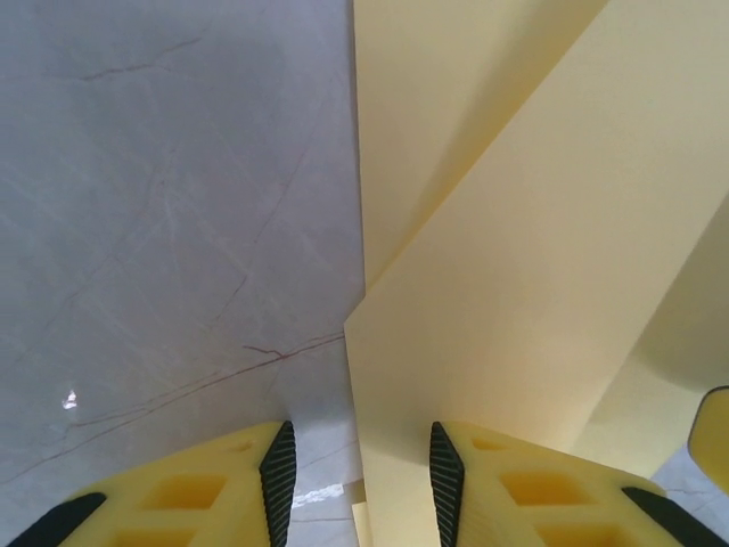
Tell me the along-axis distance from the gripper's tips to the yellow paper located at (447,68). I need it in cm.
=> around 1.8 centimetres
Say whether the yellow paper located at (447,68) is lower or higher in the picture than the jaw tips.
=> higher
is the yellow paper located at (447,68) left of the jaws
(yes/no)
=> no
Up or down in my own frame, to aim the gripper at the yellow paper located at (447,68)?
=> up
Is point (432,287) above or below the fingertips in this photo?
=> above
